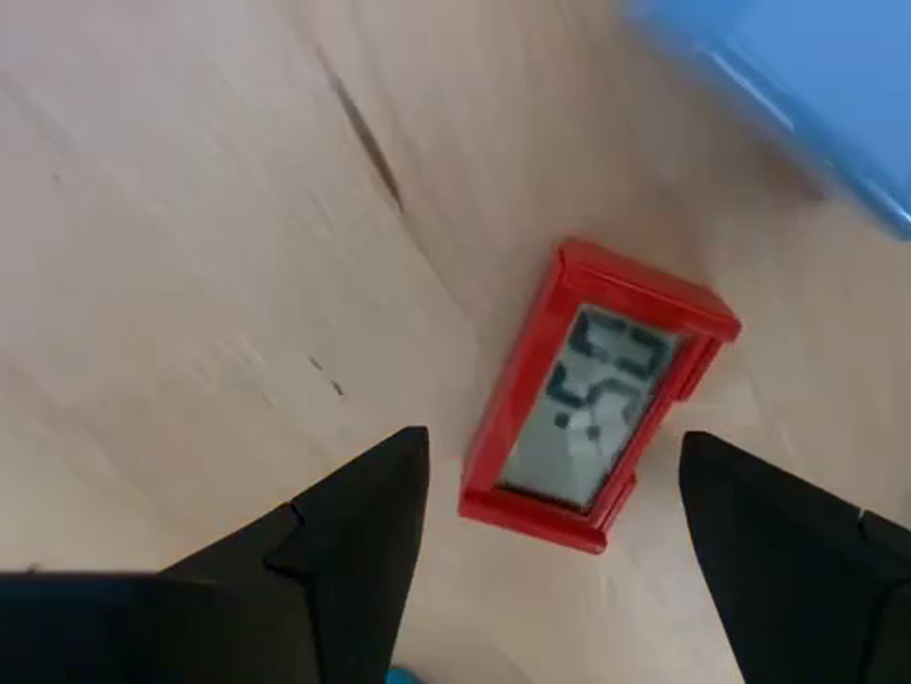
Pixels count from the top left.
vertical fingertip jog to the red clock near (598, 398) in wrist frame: Up: 3 mm.
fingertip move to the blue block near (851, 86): Right: 41 mm; up: 61 mm; back: 2 mm.
